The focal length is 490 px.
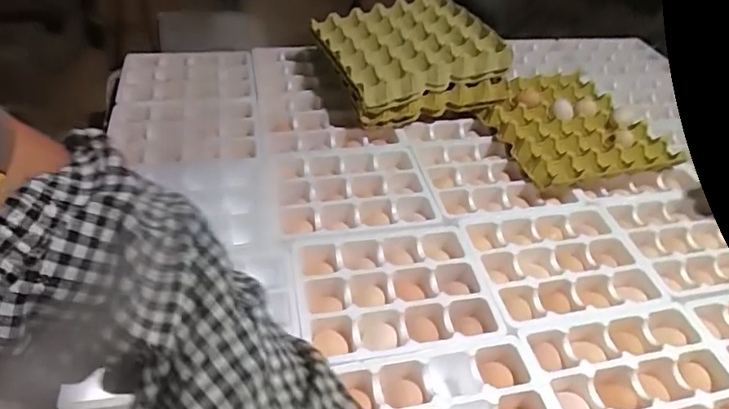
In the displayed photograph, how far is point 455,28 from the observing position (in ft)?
2.99

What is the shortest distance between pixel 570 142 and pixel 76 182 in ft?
2.52

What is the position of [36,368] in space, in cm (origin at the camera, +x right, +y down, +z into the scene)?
(-16.1, 8.1, 24.1)

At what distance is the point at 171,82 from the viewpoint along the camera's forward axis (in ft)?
3.11

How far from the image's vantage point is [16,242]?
0.632 feet

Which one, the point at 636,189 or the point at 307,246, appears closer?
the point at 307,246

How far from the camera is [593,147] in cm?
82.5

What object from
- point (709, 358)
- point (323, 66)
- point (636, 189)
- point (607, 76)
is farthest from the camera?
point (607, 76)

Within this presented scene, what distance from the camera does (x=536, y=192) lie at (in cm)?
77.4

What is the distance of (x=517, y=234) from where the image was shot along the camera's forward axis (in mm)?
725

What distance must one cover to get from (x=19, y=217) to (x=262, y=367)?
0.389 ft

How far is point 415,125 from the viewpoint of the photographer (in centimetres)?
86.3

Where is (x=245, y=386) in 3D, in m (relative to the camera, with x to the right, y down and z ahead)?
(-0.054, 0.082, 0.222)

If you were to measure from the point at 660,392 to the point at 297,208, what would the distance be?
514 millimetres

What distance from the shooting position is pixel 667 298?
0.64 m

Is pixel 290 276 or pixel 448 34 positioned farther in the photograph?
pixel 448 34

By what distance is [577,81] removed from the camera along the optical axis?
0.96m

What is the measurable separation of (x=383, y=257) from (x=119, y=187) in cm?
46.9

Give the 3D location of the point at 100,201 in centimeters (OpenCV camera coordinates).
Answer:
(-11.8, -0.1, 22.0)

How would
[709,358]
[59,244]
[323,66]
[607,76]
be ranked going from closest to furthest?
[59,244] → [709,358] → [323,66] → [607,76]

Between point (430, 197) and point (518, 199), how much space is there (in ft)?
0.50

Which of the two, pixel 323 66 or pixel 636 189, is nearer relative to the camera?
pixel 636 189

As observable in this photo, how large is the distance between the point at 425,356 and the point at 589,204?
38.9cm
